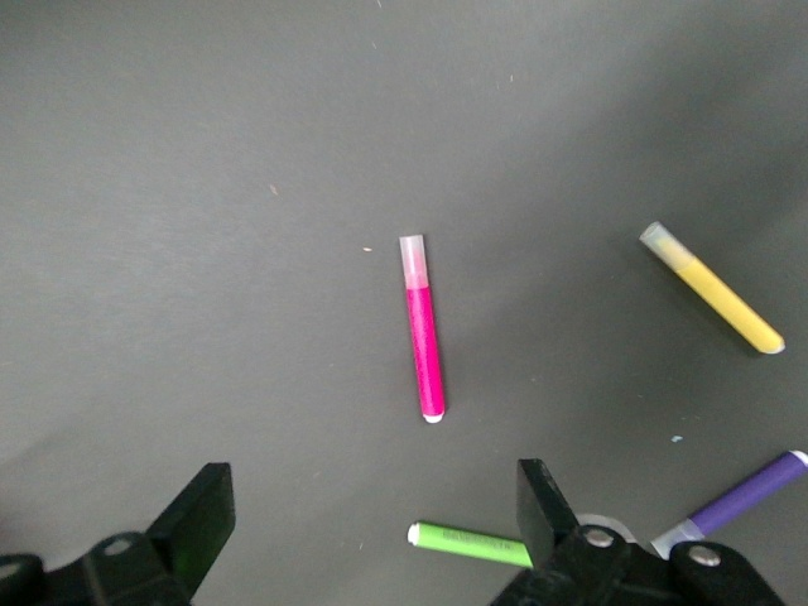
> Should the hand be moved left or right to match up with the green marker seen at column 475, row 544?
right
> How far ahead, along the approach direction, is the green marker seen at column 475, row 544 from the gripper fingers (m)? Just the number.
0.193
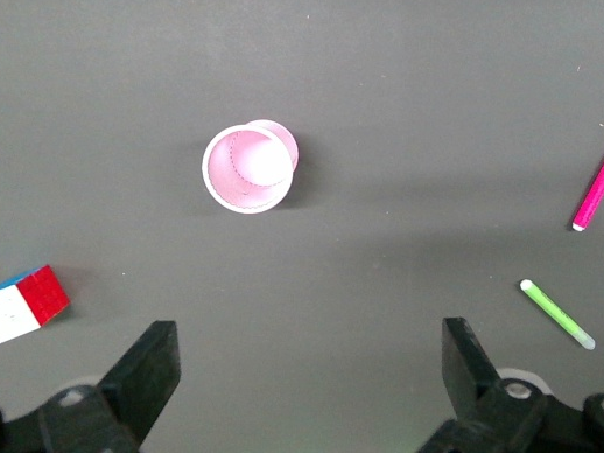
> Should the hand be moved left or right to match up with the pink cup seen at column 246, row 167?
left
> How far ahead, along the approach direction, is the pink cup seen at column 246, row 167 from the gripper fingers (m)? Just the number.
0.384
